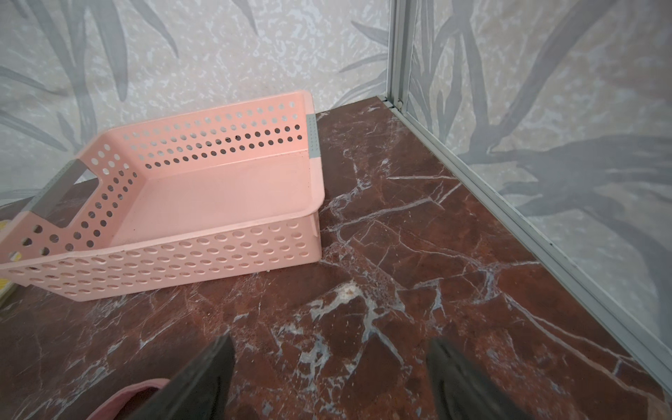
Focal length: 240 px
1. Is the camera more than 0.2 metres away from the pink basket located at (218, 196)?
Yes
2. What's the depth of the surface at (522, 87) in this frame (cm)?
I'd estimate 26.0 centimetres.
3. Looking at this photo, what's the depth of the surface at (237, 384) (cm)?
19.0 centimetres from the camera.
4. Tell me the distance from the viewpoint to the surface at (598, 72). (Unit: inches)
It's about 7.8 inches away.
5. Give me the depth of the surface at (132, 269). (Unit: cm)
Approximately 21.3 centimetres.
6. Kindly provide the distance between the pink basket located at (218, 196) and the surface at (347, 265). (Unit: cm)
~20.3 centimetres
